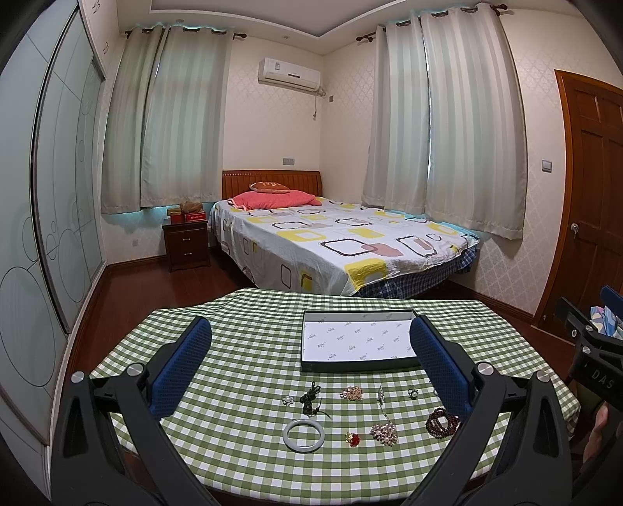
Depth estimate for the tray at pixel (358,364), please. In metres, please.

About 0.46 m

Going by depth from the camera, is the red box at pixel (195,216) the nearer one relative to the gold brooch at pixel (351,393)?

No

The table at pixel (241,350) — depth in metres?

About 0.53 m

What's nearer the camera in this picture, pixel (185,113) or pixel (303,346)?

Pixel (303,346)

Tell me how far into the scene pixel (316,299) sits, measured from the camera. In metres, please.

About 0.83 m

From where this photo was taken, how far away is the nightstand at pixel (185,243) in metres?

About 2.11 m

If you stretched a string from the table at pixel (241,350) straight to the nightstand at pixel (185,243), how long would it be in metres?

About 1.93 m

